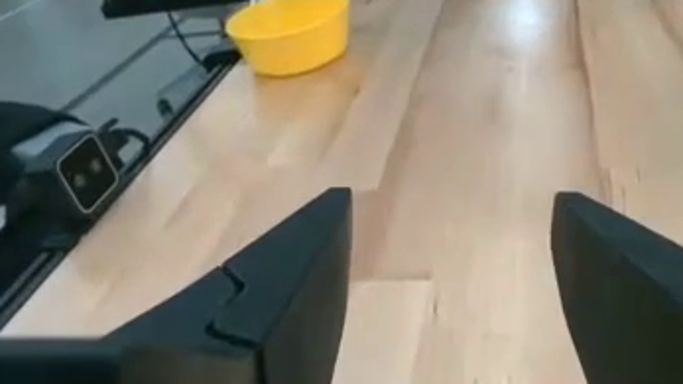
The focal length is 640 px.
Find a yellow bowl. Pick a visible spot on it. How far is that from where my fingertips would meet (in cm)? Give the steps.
Where the fingertips would meet: pixel (469, 212), depth ≈ 10.9 cm
Yellow bowl: pixel (311, 40), depth ≈ 57.9 cm
Ahead = object depth - fingertip depth = 57.9 - 10.9 = 47.0 cm
Right of the fingertips ≈ -9.8 cm
Down from the fingertips ≈ -7.6 cm
Distance = √(ahead² + right² + down²) = √(47.0² + (-9.8)² + (-7.6)²) = 48.6 cm
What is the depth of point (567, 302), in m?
0.097
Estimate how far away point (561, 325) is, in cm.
29.4
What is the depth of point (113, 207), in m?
0.452
